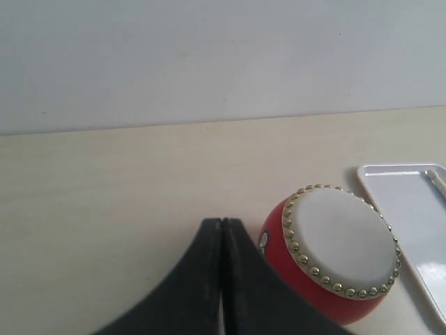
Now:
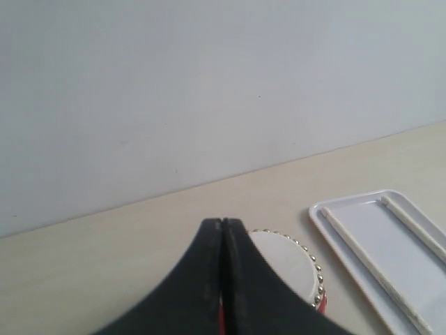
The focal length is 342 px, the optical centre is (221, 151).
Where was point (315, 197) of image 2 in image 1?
[361, 156]
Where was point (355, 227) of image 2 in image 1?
[400, 196]
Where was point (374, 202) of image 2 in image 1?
[418, 174]
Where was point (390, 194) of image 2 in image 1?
[438, 169]
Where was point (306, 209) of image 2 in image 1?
[355, 167]
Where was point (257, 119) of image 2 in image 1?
[328, 59]
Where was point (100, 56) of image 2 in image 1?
out of view
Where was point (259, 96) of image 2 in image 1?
[342, 32]
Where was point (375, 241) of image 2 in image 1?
[419, 214]
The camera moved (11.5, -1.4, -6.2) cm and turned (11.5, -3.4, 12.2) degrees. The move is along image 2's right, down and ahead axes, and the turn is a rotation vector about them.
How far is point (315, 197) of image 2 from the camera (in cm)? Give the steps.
In image 1: (361, 156)
Lens distortion: small
Without the rotation = (361, 156) rotated by (-11.5, 3.4, -12.2) degrees = (393, 193)
Shift in x = 393 − 315 = 78 px
Pixels from centre = 393 − 221 = 172 px
Depth = (focal length × move right − pixels from centre × move ahead) / shift = (342 × 11.5 − 172 × (-6.2)) / 78 = (3933 − (-1066.4)) / 78 = 4999.4 / 78 = 64.1 cm
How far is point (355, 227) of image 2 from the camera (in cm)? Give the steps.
In image 1: (400, 196)
Lens distortion: small
Without the rotation = (400, 196) rotated by (-11.5, 3.4, -12.2) degrees = (448, 226)
Shift in x = 448 − 355 = 93 px
Pixels from centre = 448 − 221 = 227 px
Depth = (focal length × move right − pixels from centre × move ahead) / shift = (342 × 11.5 − 227 × (-6.2)) / 93 = (3933 − (-1407.4)) / 93 = 5340.4 / 93 = 57.4 cm
